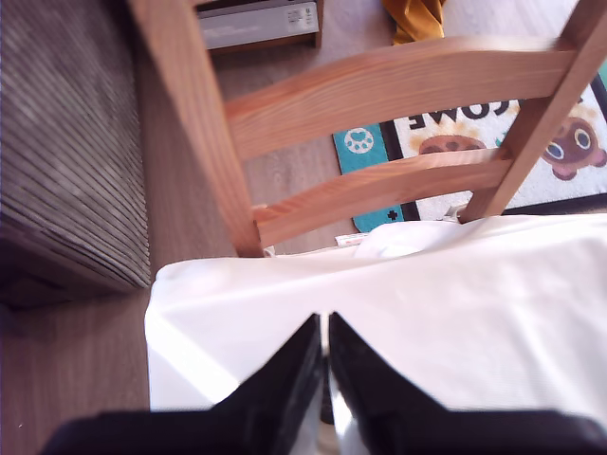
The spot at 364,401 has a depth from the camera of 8.1 centimeters.
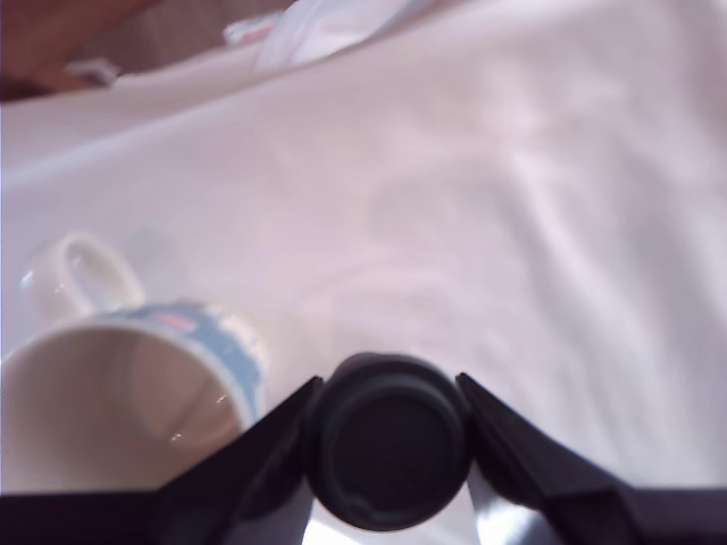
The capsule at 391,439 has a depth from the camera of 9.8 centimeters.
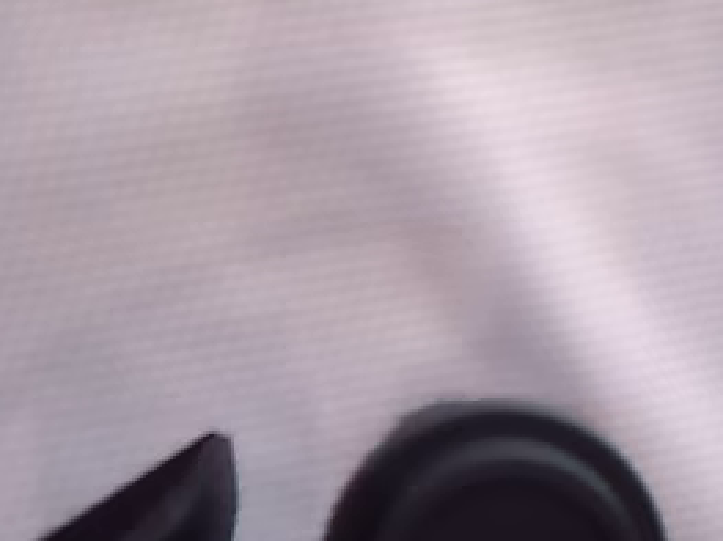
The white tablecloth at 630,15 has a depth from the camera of 15.7 centimeters.
